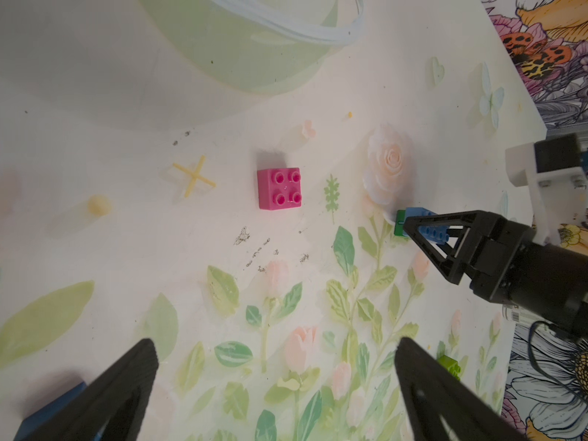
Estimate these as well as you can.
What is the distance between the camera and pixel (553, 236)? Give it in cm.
23.1 centimeters
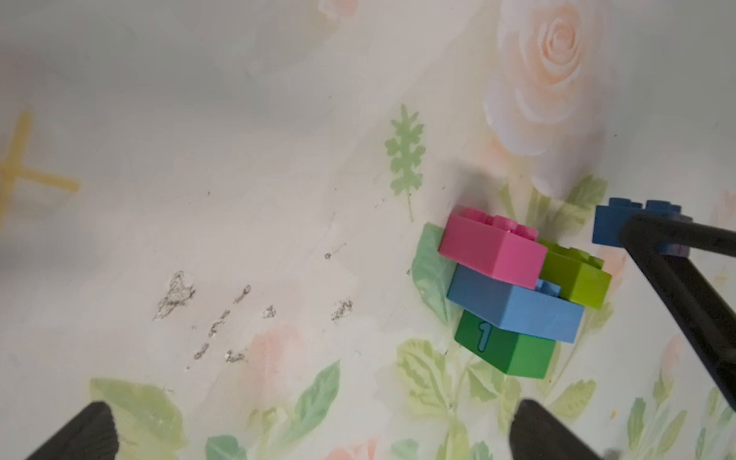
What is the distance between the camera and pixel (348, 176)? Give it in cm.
16.5 centimeters
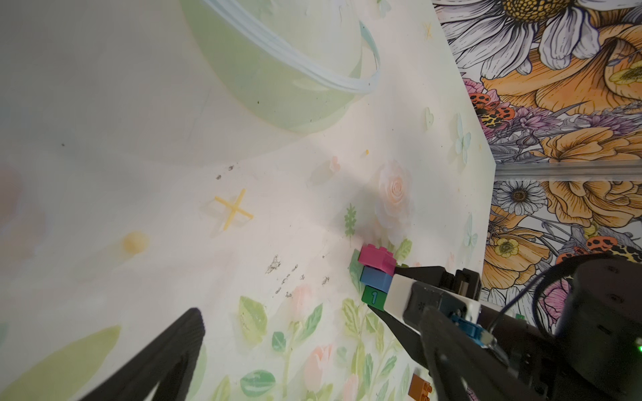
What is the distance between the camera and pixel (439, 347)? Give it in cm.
8.8 centimeters
